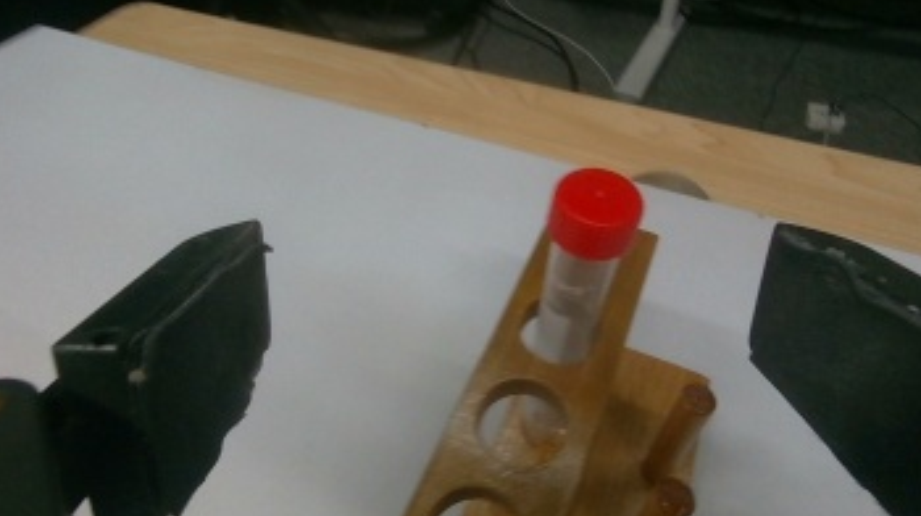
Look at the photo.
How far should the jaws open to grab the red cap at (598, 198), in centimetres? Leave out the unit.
1.8

